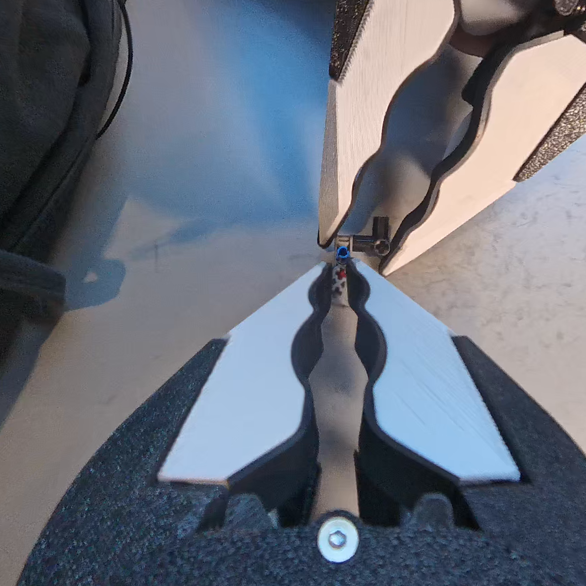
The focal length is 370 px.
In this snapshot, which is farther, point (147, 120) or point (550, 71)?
point (147, 120)

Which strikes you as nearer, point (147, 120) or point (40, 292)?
point (40, 292)

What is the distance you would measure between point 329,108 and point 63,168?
120mm

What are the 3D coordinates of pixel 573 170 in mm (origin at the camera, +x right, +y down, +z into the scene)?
(143, -62, 169)

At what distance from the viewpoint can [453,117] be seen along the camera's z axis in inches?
7.21

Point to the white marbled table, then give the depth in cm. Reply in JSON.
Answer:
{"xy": [543, 314], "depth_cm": 15.5}

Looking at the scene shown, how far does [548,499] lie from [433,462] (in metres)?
0.019

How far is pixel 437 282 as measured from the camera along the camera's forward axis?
0.540ft

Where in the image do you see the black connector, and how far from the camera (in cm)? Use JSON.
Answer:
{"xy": [373, 239], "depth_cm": 15.6}

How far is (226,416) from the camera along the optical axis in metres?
0.076

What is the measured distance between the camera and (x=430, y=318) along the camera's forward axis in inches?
3.86

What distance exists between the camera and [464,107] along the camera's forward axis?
18.4 centimetres

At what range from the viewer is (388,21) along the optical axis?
10.8 cm

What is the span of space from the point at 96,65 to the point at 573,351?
0.258 metres

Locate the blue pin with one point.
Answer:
(341, 253)

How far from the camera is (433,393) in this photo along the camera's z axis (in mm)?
75

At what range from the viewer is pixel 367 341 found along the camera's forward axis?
0.103m

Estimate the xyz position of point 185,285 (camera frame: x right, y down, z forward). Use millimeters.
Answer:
(-47, -3, 178)

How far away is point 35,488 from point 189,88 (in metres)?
0.198

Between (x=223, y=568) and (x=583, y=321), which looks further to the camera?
(x=583, y=321)
